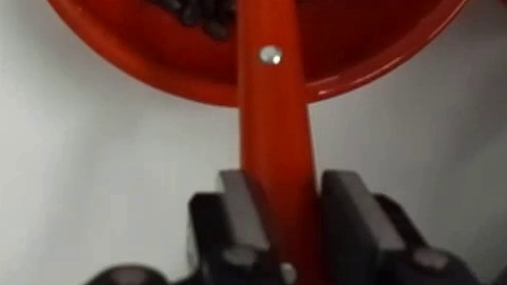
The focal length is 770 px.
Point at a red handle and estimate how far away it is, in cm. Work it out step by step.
Position in the image: (272, 89)
Opposite edges: (240, 162), (313, 154)
Apparent size = √((313 - 240)² + (162 - 154)²) = 73 px
Physical size ≈ 1.6 cm
Distance = focal length · physical size / apparent size = 770 · 1.6 / 73 = 16.9 cm
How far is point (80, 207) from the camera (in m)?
0.310
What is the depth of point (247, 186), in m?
0.158
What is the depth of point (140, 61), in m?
0.250
